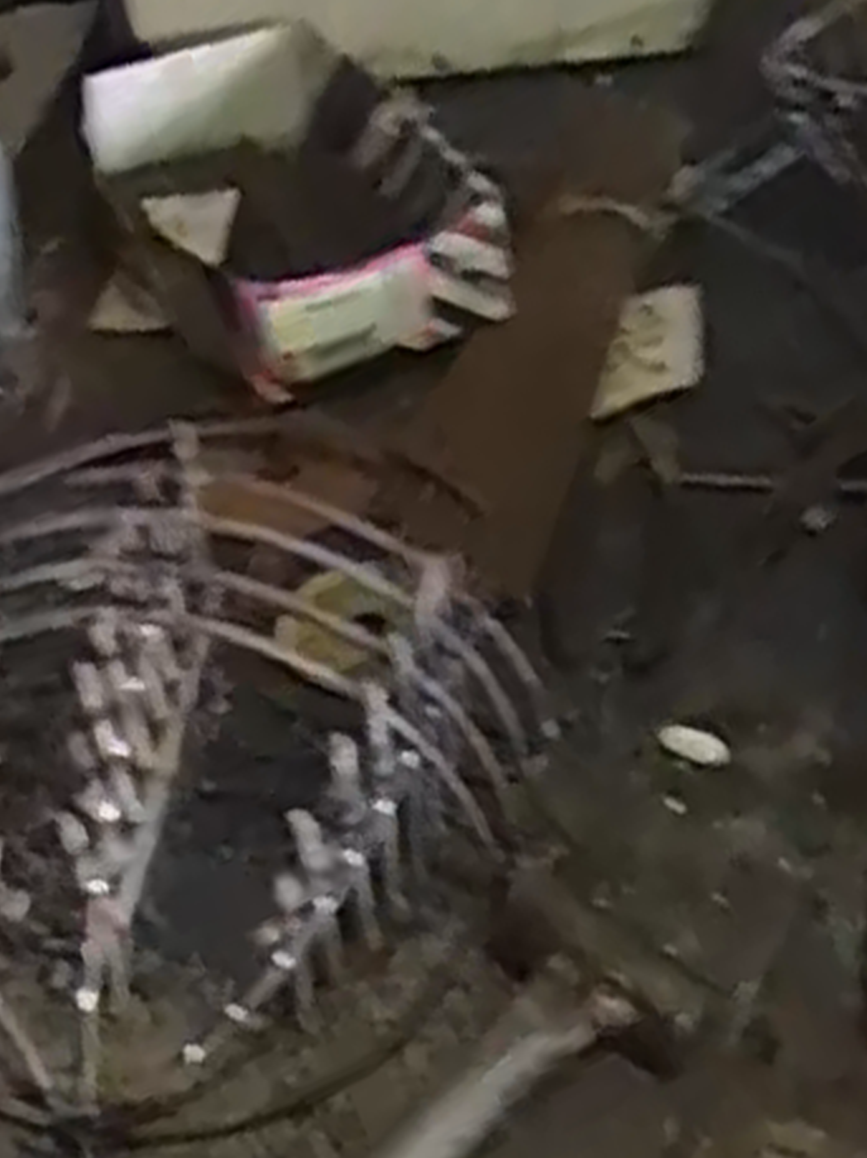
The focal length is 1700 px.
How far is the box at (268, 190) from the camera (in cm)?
83.0
